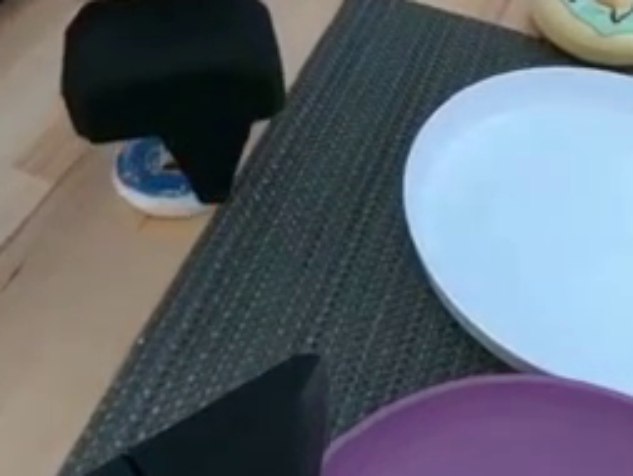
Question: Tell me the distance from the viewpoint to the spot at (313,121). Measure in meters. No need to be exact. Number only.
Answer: 0.41

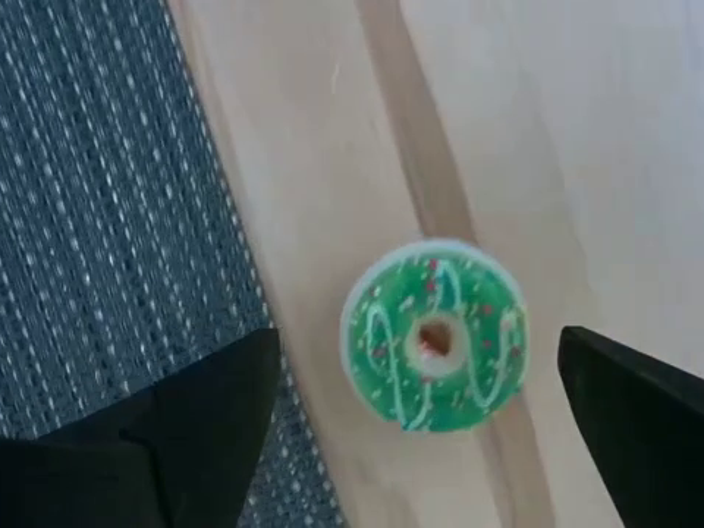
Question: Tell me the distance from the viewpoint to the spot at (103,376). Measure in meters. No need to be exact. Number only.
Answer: 0.14

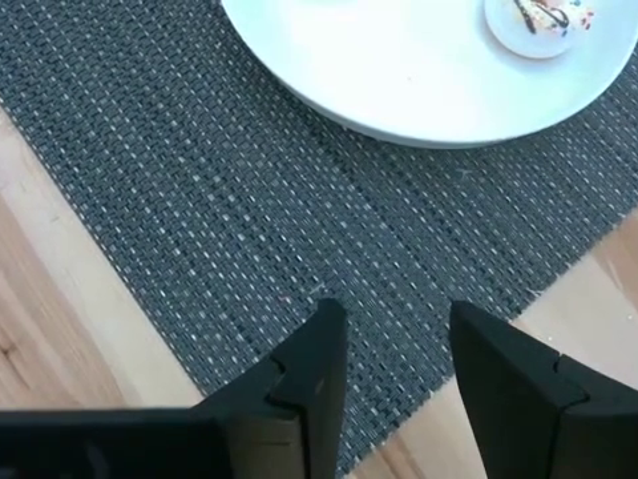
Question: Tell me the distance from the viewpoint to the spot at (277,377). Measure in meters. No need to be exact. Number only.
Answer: 0.07

